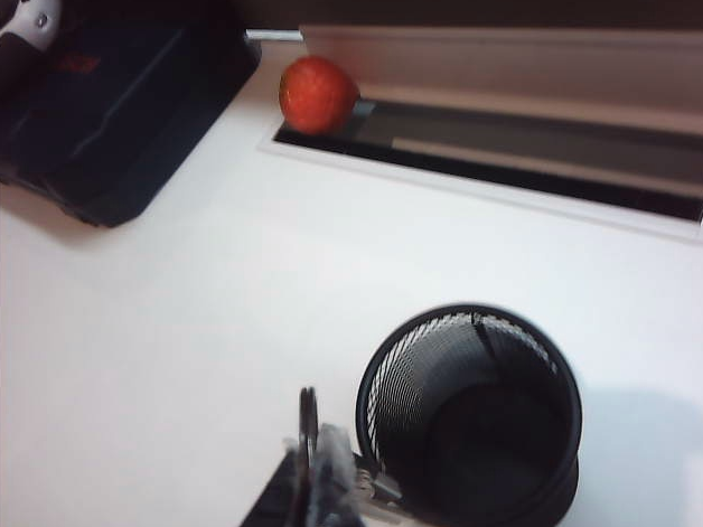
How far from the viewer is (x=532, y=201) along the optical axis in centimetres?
36.3

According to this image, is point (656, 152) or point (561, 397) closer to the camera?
point (561, 397)

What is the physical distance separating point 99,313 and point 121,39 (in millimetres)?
309

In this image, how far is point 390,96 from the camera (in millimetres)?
489

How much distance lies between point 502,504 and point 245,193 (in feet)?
1.15

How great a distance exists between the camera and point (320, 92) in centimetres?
46.4

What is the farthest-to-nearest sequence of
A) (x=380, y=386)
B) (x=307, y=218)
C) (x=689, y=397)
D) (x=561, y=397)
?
(x=307, y=218)
(x=689, y=397)
(x=380, y=386)
(x=561, y=397)

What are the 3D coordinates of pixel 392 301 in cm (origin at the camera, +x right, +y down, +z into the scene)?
(2.9, 2.7, 36.5)

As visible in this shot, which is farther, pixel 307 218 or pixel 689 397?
pixel 307 218

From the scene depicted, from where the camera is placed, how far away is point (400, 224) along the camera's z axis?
40.0 cm

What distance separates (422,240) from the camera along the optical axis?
38.4 cm

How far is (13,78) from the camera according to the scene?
1.901ft

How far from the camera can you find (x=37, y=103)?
565 mm

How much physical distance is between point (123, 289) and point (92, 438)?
14.0cm

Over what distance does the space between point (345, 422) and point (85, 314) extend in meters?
0.30

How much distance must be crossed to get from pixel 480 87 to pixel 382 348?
0.959ft

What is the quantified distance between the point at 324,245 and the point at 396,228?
6.3 cm

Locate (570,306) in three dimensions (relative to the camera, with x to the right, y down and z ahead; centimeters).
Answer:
(13.5, 2.6, 31.4)

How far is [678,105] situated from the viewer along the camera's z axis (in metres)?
0.35

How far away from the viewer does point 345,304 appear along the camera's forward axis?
1.246ft

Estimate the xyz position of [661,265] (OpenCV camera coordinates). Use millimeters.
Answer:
(186, 1, 305)

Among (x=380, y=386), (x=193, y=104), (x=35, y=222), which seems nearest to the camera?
(x=380, y=386)

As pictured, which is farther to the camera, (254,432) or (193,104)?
(193,104)
